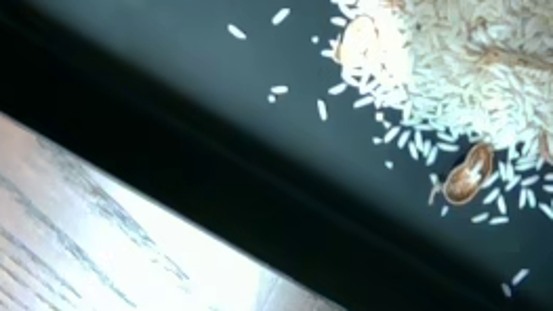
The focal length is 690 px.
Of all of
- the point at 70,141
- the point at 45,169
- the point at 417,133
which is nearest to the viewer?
the point at 70,141

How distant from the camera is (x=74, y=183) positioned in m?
0.23

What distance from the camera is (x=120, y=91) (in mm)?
218

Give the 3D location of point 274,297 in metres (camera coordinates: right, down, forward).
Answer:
(0.000, 0.047, 0.230)

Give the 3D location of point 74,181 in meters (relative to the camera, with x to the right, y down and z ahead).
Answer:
(-0.062, 0.008, 0.230)

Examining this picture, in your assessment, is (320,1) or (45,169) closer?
(320,1)

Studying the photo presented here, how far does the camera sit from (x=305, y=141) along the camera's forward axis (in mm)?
213

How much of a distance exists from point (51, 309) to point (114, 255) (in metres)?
0.03

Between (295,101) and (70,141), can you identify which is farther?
(295,101)

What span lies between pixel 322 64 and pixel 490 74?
0.167 feet

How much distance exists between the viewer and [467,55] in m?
0.20

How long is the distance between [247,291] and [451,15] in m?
0.11

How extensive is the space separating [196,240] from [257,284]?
24 millimetres

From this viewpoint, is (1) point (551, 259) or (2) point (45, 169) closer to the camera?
(1) point (551, 259)

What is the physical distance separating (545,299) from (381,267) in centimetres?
5.6

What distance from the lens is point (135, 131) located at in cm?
21.0

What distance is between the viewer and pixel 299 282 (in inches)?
7.07

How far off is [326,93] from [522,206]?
7.1cm

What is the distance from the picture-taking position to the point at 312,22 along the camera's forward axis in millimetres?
205

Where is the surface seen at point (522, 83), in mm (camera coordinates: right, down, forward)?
(74, -22, 196)

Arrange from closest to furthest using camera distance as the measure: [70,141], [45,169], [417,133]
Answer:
[70,141], [417,133], [45,169]

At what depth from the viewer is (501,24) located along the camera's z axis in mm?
192

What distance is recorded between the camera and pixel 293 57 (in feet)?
0.68
